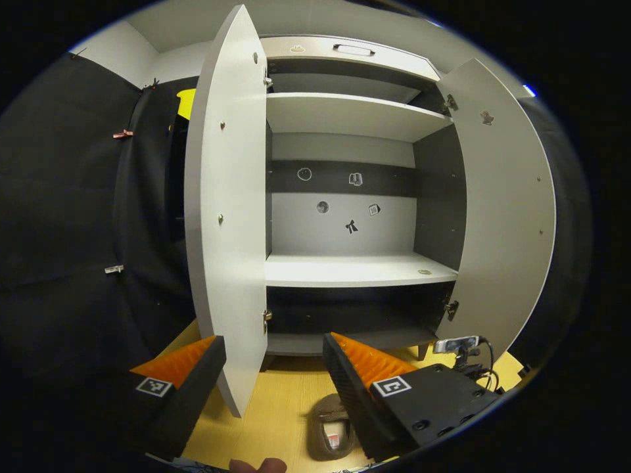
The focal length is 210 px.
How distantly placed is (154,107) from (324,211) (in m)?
1.080

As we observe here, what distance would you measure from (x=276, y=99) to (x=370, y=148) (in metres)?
0.415

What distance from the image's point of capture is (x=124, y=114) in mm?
527

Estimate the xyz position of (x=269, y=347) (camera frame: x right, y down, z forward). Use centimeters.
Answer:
(-9.7, 29.9, 42.3)

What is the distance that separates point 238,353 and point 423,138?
2.639 feet

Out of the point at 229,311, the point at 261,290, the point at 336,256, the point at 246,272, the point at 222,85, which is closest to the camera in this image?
the point at 222,85

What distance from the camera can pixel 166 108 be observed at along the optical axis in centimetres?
68.2

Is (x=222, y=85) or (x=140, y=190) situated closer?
(x=222, y=85)

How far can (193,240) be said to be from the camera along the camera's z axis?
13.6 centimetres

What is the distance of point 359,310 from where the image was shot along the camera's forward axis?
2.085 ft

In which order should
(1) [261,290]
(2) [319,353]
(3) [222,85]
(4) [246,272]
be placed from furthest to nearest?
(2) [319,353], (1) [261,290], (4) [246,272], (3) [222,85]

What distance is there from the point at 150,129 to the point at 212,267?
108.5cm

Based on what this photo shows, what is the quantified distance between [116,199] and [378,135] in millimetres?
1116

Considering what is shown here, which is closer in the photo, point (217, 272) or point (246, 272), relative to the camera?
point (217, 272)

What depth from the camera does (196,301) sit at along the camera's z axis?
0.478 feet

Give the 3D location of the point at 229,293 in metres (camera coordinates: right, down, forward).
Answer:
(-0.088, 0.069, 0.198)

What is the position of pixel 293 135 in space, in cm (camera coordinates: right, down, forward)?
(-6.1, -40.2, 65.9)

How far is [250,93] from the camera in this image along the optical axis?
0.235 metres

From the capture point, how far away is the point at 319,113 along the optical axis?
46.8 centimetres

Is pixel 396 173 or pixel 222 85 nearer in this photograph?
pixel 222 85

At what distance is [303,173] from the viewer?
2.224 ft

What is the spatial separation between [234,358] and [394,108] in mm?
635

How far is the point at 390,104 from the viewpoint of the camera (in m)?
0.387
